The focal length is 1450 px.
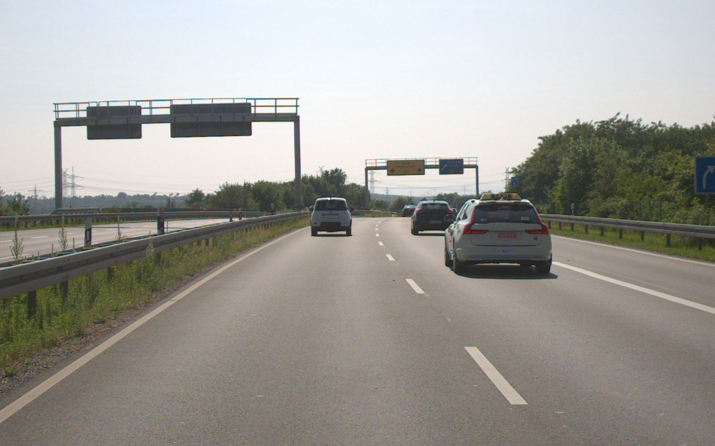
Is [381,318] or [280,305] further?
[280,305]

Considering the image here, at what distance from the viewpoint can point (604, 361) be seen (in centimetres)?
1329

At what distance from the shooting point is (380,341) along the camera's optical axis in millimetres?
14939

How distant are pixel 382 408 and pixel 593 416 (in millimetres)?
1482

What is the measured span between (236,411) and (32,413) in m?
1.42

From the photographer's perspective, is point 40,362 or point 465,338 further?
point 465,338

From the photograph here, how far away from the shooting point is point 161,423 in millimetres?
9792

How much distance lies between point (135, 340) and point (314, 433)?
5.92 metres

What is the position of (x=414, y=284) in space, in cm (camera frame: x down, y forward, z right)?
(103, 2439, 95)

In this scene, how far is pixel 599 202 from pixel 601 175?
9.41 m

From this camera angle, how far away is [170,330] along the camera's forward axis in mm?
16118

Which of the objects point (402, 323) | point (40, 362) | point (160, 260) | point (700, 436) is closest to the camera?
point (700, 436)

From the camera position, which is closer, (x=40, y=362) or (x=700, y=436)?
(x=700, y=436)

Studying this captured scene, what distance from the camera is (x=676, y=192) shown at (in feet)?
168

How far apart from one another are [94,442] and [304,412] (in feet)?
6.01

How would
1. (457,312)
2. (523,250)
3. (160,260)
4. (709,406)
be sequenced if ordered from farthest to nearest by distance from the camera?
1. (523,250)
2. (160,260)
3. (457,312)
4. (709,406)

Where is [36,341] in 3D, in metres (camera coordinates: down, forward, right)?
(1.13, 13.94, -3.08)

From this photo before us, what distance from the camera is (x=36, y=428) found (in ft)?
30.7

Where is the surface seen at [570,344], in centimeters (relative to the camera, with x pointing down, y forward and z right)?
(123, 1480, 216)

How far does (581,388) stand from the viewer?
37.8ft

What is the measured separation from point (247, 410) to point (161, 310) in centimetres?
885

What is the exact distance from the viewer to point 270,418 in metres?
9.87

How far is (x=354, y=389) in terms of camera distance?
11.3 meters
